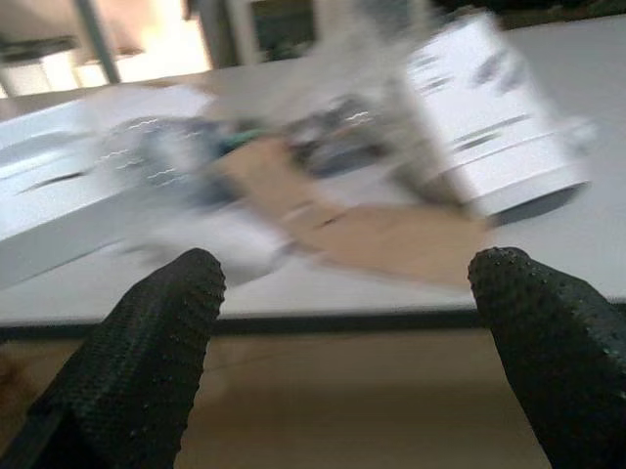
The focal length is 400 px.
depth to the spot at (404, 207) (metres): 0.239
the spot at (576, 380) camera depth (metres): 0.063
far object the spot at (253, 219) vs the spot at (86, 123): spot at (86, 123)
